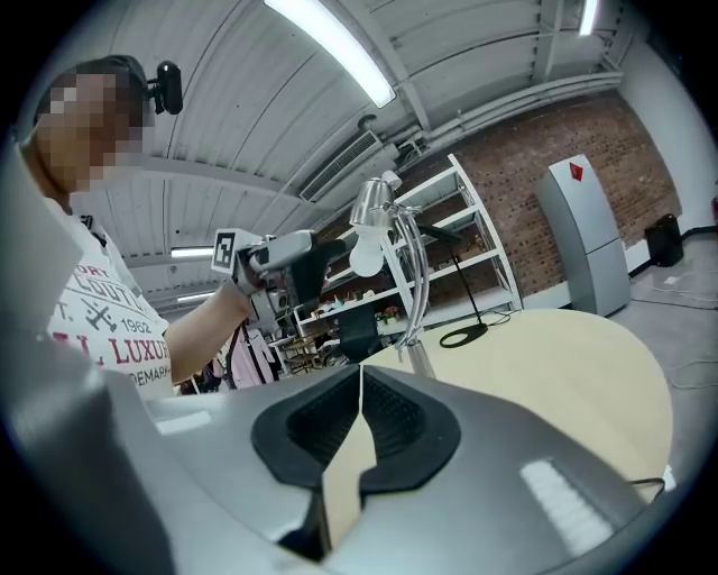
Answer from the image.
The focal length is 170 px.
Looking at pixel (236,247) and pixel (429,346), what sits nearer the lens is pixel (236,247).
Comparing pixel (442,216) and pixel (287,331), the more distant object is pixel (287,331).
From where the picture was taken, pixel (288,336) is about 367 cm away.
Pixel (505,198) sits 147 cm from the camera.
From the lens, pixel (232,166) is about 136 cm away.
